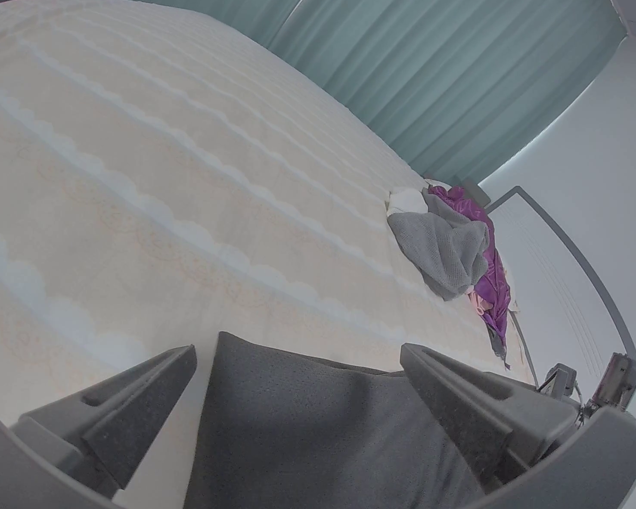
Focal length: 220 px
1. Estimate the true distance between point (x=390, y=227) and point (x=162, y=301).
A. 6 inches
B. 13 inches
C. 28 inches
B
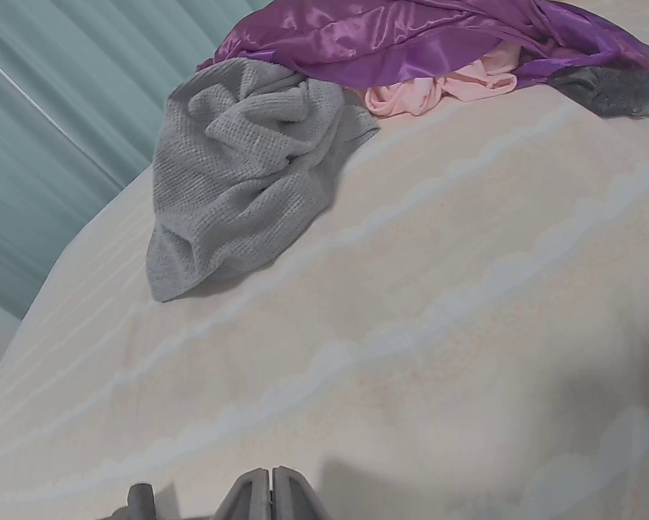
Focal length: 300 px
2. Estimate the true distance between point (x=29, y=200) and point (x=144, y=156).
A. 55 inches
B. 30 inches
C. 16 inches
B
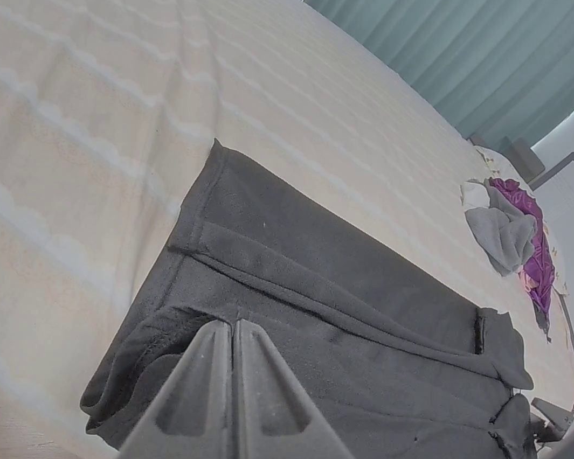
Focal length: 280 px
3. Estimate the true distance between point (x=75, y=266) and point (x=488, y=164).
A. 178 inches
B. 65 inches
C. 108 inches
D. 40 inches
B
